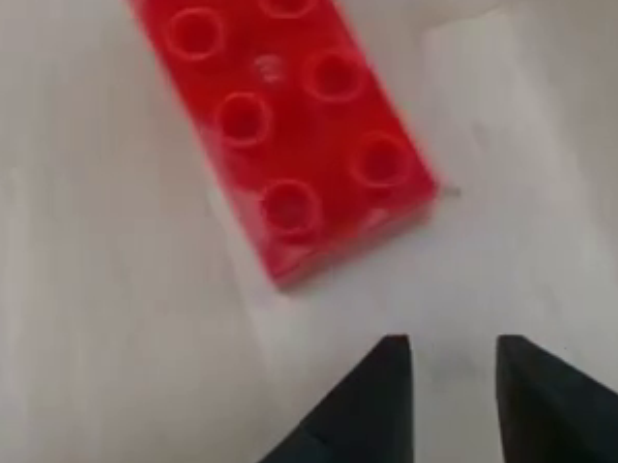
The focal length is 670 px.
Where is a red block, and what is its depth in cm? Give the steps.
Location: (323, 172)
Edges: (194, 119), (351, 35)
Span in pixels = sqrt((351 - 194)^2 + (119 - 35)^2) = 178 px
Actual span ≈ 3.0 cm
Distance from the camera = focal length * actual span / span in pixels = 670 * 3.0 / 178 = 11.3 cm
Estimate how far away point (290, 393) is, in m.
0.12
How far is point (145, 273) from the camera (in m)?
0.12
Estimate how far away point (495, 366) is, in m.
0.12
